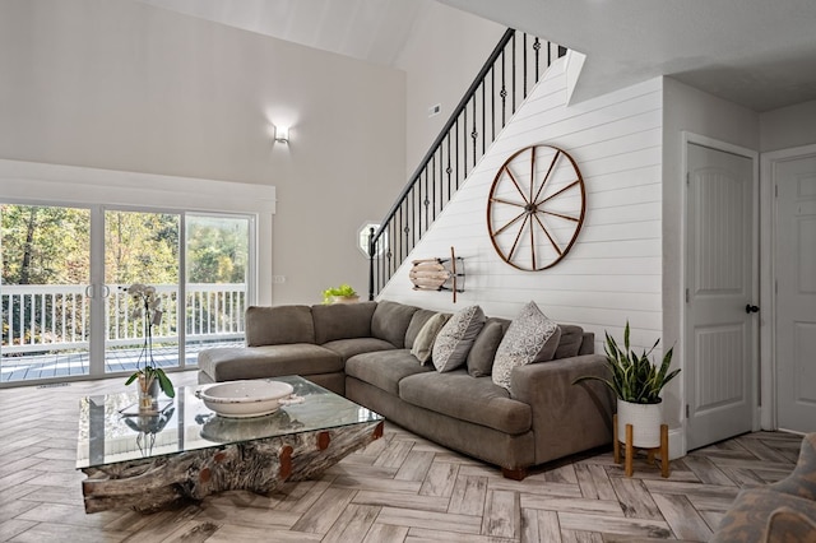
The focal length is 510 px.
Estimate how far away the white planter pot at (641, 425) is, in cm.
287.3
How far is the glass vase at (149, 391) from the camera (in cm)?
275.6
